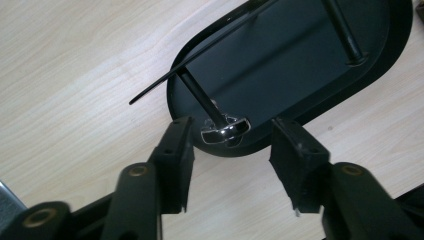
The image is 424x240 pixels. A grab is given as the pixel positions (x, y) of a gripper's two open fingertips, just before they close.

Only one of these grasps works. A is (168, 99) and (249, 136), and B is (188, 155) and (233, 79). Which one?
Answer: B

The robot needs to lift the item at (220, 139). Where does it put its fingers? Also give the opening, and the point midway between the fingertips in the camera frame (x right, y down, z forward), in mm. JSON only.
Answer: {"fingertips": [[186, 108], [227, 91]], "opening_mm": 36, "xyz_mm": [-4, -16, 177]}

